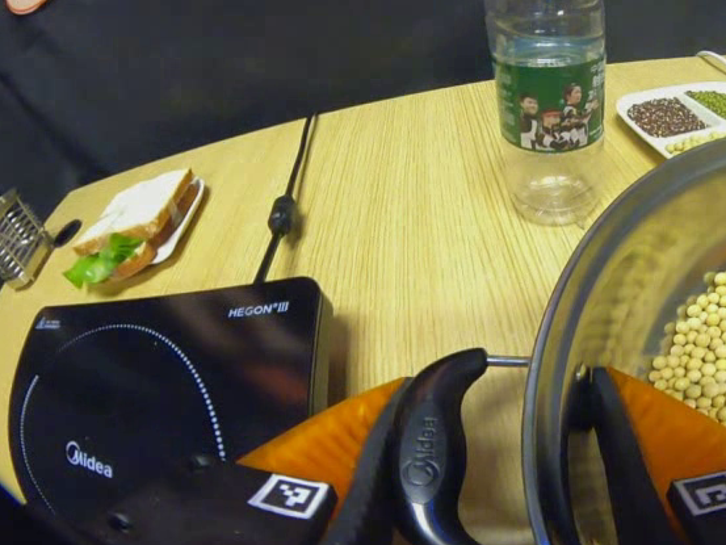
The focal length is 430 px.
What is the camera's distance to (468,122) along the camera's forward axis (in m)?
0.368

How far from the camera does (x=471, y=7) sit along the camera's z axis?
399 millimetres

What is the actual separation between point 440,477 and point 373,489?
0.018 meters

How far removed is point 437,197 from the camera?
29.8 cm

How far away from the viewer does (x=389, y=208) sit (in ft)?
1.006

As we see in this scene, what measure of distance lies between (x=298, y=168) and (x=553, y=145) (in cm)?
25.6

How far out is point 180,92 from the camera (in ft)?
1.771

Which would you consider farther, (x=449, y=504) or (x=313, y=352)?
(x=313, y=352)

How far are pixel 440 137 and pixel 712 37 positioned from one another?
438mm

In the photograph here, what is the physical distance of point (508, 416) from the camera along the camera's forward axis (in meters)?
0.173

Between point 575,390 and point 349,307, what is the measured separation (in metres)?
0.152

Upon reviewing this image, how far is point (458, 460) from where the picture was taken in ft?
0.329

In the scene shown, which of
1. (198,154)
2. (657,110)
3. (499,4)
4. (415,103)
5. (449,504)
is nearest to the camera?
(449,504)

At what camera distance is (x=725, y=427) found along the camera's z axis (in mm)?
76

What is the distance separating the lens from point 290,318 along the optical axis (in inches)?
7.31

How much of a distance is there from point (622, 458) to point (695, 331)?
115mm

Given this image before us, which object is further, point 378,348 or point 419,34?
point 419,34

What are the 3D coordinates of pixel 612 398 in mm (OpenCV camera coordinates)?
(70, 47, 106)

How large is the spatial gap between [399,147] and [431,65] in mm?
211

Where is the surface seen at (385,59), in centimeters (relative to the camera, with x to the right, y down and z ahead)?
(1.4, -30.7, 48.1)

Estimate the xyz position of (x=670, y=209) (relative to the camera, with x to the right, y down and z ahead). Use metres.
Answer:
(0.123, -0.025, 0.135)

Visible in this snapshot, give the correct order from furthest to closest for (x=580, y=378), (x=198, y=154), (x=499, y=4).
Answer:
(x=198, y=154) → (x=499, y=4) → (x=580, y=378)
